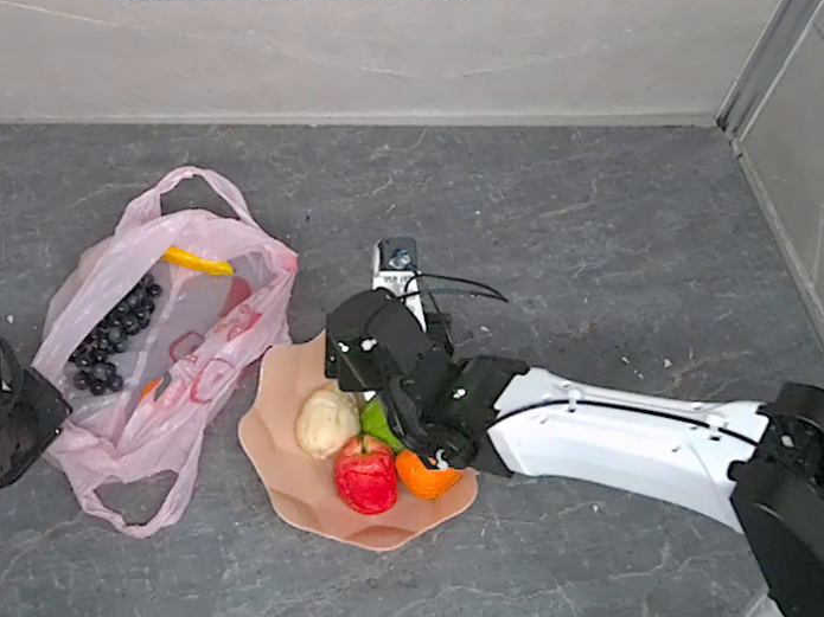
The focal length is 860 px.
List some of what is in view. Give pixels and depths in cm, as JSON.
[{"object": "pink scalloped bowl", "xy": [301, 484], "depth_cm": 87.4}, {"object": "pink plastic bag", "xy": [166, 312], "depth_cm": 103.6}, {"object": "dark fake grapes", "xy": [96, 361], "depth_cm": 96.1}, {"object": "yellow fake banana", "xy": [224, 267], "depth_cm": 104.8}]
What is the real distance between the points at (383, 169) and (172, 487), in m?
0.520
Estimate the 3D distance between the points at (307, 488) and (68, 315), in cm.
30.8
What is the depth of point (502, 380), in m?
0.638
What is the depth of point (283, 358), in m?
0.934
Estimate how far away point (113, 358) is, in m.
0.982
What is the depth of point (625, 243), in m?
1.103
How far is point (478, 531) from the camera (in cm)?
86.9
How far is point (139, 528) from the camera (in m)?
0.850
